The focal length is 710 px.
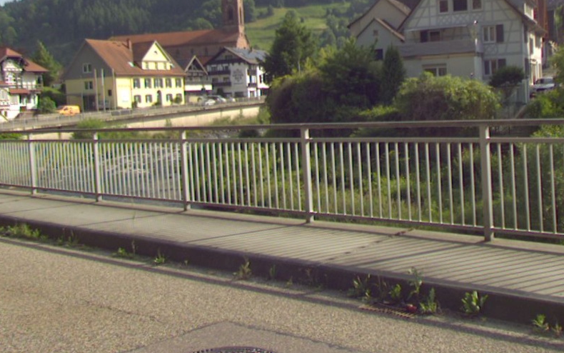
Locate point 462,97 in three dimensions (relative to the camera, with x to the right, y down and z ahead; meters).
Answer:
(10.74, -4.57, 41.77)

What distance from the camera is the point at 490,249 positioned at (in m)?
26.9

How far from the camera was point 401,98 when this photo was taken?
45.0 meters

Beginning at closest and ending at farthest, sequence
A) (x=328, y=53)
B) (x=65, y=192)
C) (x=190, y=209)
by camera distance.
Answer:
(x=190, y=209), (x=65, y=192), (x=328, y=53)

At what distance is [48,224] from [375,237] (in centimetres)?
2302

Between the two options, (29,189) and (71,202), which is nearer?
(71,202)

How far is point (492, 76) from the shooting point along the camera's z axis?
56.2m

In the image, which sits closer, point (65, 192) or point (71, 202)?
point (71, 202)

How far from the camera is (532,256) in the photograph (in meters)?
26.1

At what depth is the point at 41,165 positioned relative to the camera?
13331mm

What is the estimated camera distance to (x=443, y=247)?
2906cm

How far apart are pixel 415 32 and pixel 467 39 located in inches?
254

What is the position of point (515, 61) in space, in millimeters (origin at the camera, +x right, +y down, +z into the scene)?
(18515, -8814, 55158)

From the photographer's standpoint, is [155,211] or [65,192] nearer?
[155,211]

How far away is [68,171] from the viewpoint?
41.6 ft

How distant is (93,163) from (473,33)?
162 feet

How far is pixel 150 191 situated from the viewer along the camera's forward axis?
10845 millimetres

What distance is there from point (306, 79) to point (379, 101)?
6.07m

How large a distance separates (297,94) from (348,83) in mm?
4288

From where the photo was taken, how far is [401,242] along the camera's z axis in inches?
1197

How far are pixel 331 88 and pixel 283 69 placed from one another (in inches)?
592

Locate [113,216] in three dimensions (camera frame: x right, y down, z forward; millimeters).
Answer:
(-2226, 509, 9640)

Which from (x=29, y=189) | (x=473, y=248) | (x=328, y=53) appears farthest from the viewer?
(x=328, y=53)
